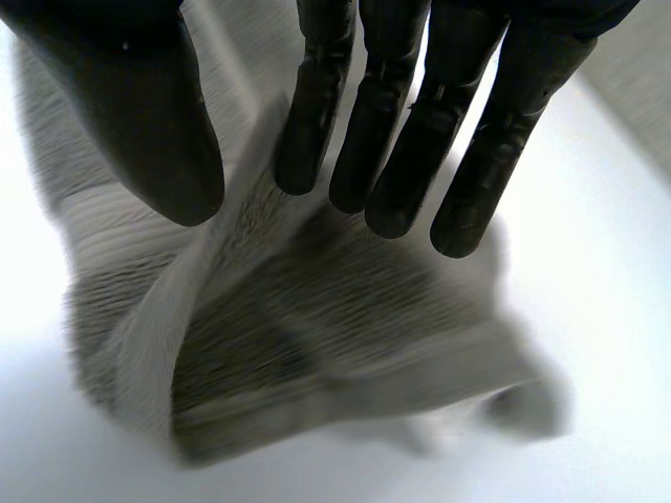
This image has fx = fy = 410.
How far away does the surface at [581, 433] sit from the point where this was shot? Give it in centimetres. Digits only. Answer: 31.8
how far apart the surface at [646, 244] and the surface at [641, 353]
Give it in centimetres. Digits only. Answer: 14.3
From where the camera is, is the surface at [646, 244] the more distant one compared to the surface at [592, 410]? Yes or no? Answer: Yes
